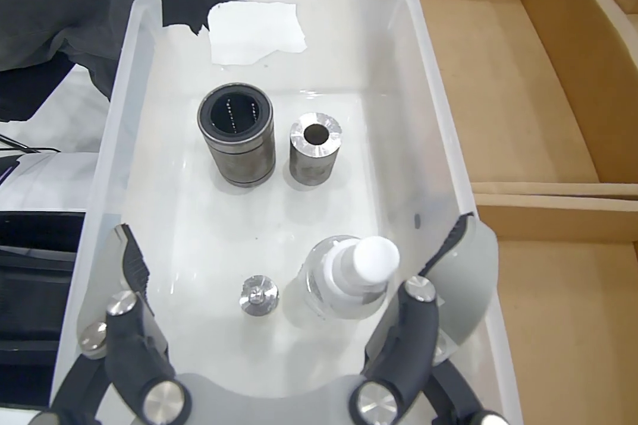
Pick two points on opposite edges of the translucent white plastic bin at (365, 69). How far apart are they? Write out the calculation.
True size ~ 19.6 cm
Opposite edges: (94, 178), (471, 194)
Size in the image = sqrt((471 - 94)**2 + (194 - 178)**2) = 377 px
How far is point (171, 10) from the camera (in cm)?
20.2
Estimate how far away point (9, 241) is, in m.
0.545
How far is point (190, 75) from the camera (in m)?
0.258
